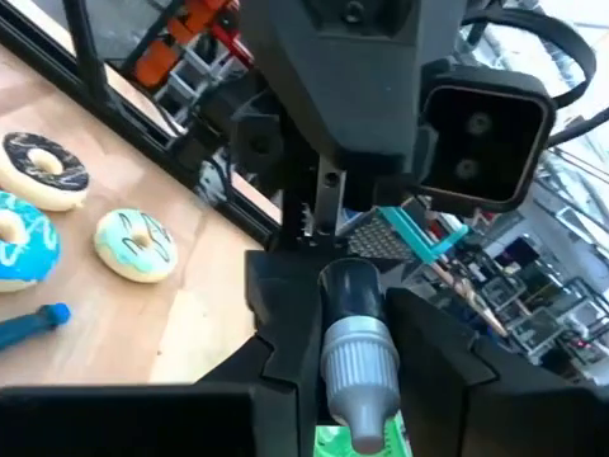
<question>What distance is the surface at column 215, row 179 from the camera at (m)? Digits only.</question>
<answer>0.624</answer>
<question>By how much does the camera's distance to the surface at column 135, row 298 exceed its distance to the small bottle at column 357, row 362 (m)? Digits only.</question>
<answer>0.294</answer>
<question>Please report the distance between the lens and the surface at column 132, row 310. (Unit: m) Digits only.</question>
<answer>0.372</answer>
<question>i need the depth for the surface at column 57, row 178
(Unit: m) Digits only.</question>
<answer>0.376</answer>
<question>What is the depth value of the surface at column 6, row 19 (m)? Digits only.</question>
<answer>0.521</answer>
